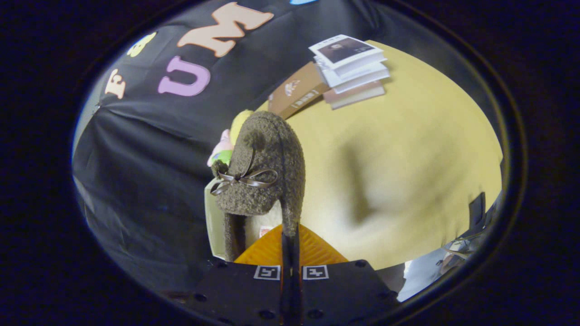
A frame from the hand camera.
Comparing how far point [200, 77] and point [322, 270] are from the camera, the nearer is point [322, 270].
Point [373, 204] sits 27.3 cm from the camera.
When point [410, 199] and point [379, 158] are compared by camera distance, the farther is point [379, 158].
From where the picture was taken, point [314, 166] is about 39.1 cm away.
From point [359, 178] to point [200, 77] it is 88.2 cm.
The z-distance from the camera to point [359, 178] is 30.9 cm.
